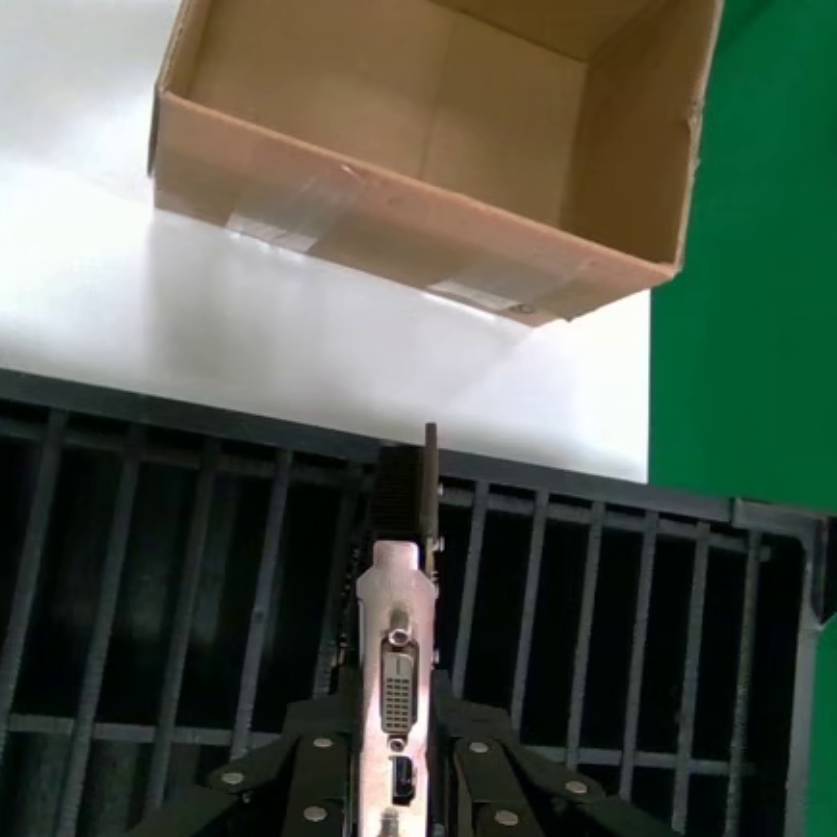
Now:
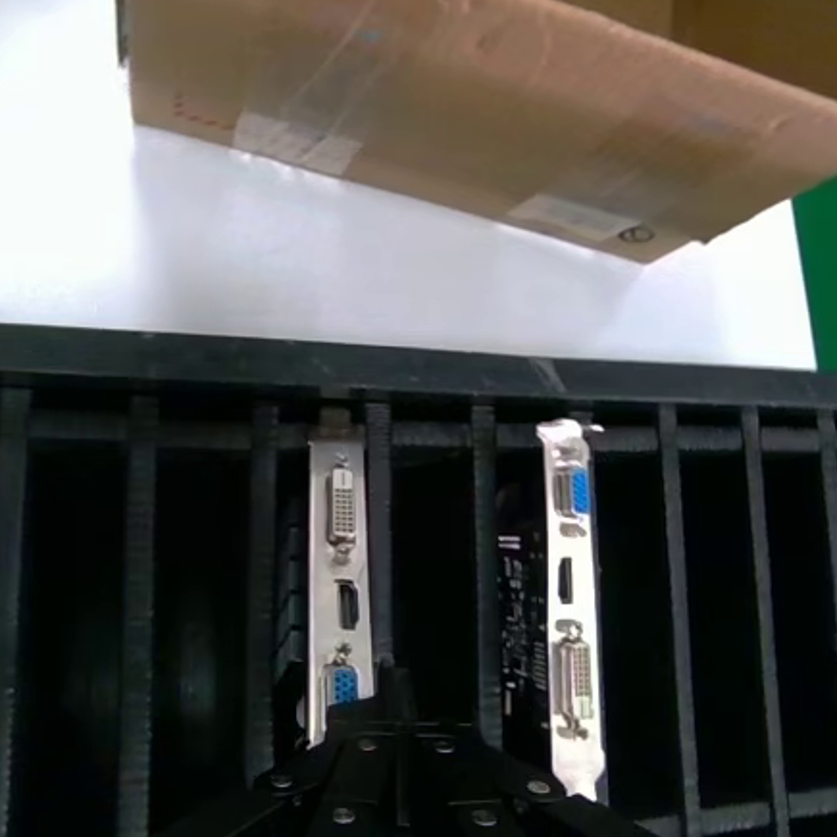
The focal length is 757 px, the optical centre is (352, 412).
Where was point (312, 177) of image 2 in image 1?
[284, 252]
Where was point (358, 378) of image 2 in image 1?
[270, 438]
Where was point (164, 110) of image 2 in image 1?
[177, 204]
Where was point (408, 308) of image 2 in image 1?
[343, 366]
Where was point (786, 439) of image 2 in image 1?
[566, 513]
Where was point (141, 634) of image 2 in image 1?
[114, 572]
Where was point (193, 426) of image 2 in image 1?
[165, 450]
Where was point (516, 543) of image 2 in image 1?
[361, 553]
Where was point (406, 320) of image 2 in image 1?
[340, 374]
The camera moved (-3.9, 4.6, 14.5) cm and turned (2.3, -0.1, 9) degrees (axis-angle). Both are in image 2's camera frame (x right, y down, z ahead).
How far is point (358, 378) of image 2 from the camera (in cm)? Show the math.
Same point in image 1: (270, 438)
Lens distortion: small
With the camera's turn undone = (270, 438) rotated by (-2.3, 0.1, -9) degrees = (279, 481)
Shift in y = 481 − 378 = 103 px
Pixels from centre = 481 − 412 = 69 px
Depth = (focal length × move down − pixels from centre × move ahead) / shift = (757 × 4.6 − 69 × 14.5) / 103 = (3482.2 − 1000.5) / 103 = 2481.7 / 103 = 24.1 cm
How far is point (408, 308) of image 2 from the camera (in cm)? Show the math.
Same point in image 1: (343, 366)
Lens distortion: small
With the camera's turn undone = (343, 366) rotated by (-2.3, 0.1, -9) degrees = (340, 398)
Shift in y = 398 − 308 = 90 px
Pixels from centre = 398 − 412 = -14 px
Depth = (focal length × move down − pixels from centre × move ahead) / shift = (757 × 4.6 − (-14) × 14.5) / 90 = (3482.2 − (-203)) / 90 = 3685.2 / 90 = 40.9 cm
